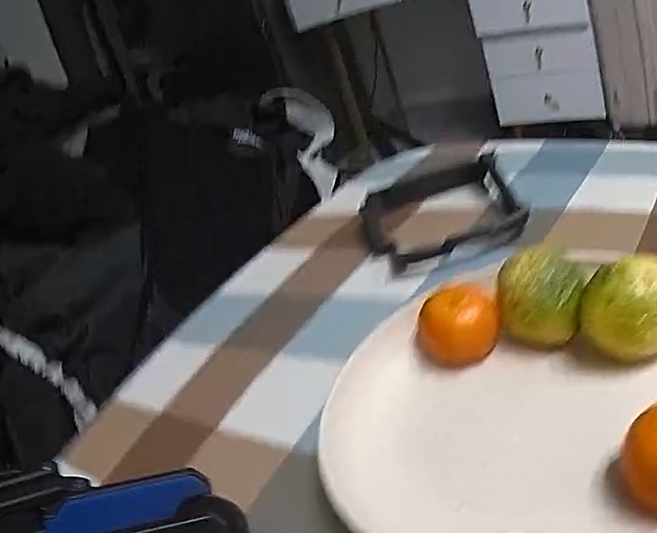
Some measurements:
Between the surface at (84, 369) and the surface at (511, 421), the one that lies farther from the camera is the surface at (84, 369).
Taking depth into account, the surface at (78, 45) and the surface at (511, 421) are 3015 mm apart.
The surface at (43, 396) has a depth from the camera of 664 mm.
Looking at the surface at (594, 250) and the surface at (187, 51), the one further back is the surface at (187, 51).
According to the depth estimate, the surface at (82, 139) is 846 mm from the camera.
